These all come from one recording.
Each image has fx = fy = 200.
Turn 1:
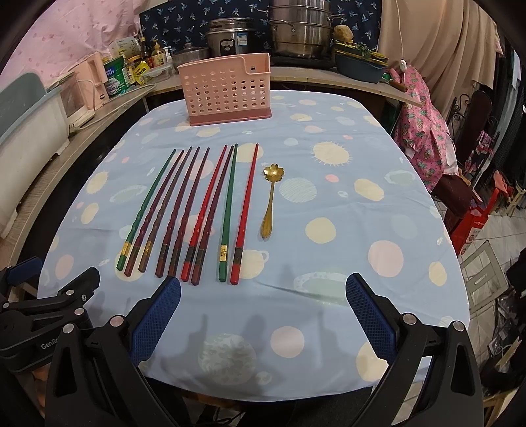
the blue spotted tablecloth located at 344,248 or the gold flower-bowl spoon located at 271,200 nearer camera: blue spotted tablecloth
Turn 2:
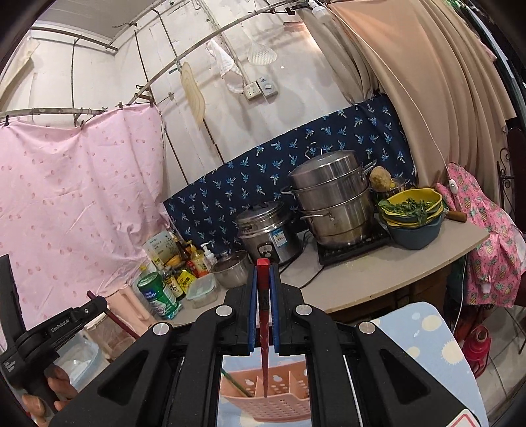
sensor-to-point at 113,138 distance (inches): 32.9
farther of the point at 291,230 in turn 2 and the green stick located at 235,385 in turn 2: point at 291,230 in turn 2
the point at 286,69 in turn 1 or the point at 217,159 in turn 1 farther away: point at 286,69 in turn 1
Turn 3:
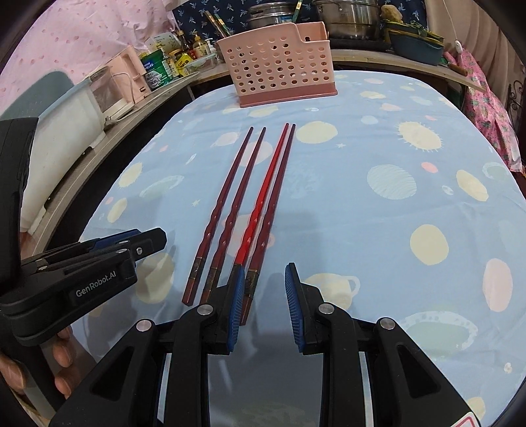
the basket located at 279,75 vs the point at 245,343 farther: basket located at 279,75
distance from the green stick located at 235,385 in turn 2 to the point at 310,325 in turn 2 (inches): 14.3
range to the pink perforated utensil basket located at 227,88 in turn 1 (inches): 13.5
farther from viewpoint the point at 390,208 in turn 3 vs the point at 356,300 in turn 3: point at 390,208 in turn 3
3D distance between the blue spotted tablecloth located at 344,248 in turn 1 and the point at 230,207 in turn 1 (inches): 5.7
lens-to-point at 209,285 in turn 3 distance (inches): 5.6
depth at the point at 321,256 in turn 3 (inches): 5.4
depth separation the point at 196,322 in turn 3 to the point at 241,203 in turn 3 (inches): 4.6
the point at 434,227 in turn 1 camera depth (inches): 8.5
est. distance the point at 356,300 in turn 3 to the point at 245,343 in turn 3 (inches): 3.0
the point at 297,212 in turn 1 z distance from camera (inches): 9.6
